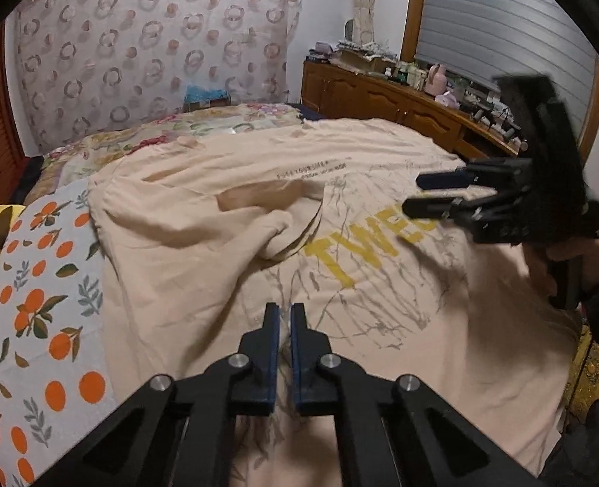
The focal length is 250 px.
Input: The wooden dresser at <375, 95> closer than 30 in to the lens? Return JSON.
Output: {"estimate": false}
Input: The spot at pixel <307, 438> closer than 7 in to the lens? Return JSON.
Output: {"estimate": true}
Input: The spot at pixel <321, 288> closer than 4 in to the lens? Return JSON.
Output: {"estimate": false}
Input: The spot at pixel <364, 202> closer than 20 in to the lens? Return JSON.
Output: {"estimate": true}
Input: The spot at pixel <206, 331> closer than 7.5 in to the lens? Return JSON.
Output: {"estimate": true}
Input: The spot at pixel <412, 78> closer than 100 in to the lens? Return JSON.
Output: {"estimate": true}
